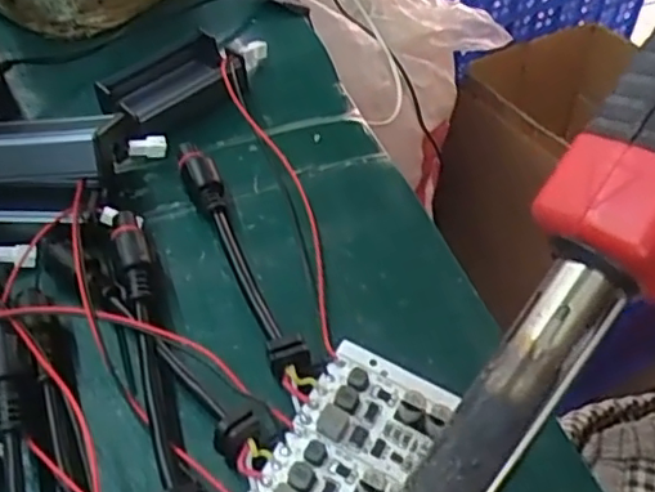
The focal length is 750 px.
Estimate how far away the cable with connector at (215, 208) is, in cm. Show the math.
Opposite edges: (182, 144), (306, 393)
Real span ≈ 8.6 cm
Span in pixels = sqrt((306 - 182)^2 + (393 - 144)^2) = 278 px
Distance from the camera = focal length * real span / span in pixels = 750 * 8.6 / 278 = 23.2 cm
